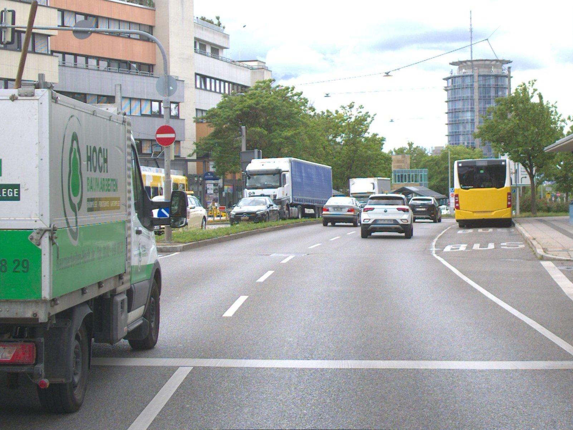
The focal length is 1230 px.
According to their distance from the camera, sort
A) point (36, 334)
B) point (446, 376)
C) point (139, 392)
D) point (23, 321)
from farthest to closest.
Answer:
1. point (446, 376)
2. point (139, 392)
3. point (36, 334)
4. point (23, 321)

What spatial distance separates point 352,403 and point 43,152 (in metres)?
3.41

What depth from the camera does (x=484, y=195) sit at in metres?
54.7

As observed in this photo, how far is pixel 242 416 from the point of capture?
8711mm

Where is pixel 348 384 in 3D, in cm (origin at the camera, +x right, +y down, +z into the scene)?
(50, 135, 983)

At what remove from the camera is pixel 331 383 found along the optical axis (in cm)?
989

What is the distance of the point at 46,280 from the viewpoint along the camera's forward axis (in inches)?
268

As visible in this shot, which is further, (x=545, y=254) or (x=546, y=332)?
(x=545, y=254)

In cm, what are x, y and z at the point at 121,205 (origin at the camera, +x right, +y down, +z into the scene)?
(-131, -8, 970)

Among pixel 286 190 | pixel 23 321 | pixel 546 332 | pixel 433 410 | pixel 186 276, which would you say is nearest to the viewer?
pixel 23 321

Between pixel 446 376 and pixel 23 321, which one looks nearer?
pixel 23 321

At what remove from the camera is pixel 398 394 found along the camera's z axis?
31.0 ft

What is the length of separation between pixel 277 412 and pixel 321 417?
0.37 metres

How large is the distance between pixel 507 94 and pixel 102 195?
66493 millimetres

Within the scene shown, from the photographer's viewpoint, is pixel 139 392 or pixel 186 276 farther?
pixel 186 276

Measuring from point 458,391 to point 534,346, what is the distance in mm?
2877

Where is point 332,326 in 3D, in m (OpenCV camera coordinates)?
(0.53, 1.27, 14.04)

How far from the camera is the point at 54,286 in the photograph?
277 inches

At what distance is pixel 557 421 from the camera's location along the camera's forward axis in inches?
327

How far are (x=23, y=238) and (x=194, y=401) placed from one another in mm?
3079

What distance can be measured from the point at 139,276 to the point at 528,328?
5115 millimetres

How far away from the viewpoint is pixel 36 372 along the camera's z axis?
723 centimetres

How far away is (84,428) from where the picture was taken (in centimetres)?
799
